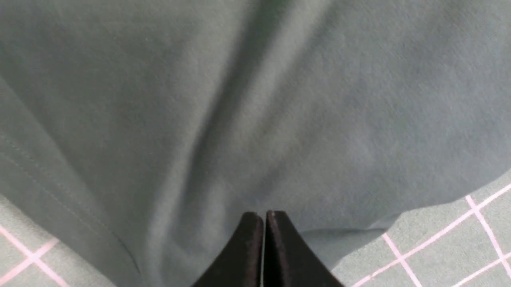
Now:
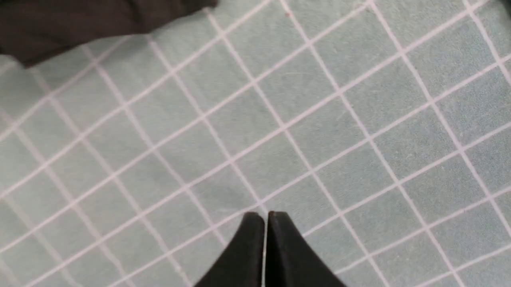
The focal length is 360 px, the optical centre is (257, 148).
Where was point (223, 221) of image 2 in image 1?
out of view
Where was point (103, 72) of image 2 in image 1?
out of view
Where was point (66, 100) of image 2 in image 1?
out of view
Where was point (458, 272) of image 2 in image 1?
out of view
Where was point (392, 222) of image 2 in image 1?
out of view
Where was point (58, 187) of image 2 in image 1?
out of view
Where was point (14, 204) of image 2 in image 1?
out of view
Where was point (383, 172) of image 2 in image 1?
hidden
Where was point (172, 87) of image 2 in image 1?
out of view
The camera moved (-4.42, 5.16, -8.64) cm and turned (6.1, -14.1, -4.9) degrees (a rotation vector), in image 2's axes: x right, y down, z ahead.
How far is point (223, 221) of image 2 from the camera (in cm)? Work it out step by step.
Match in image 1: out of view, so can't triangulate
Depth ≈ 28.7 cm
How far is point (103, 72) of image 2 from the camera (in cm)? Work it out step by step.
Match in image 1: out of view, so can't triangulate
Depth ≈ 27.4 cm
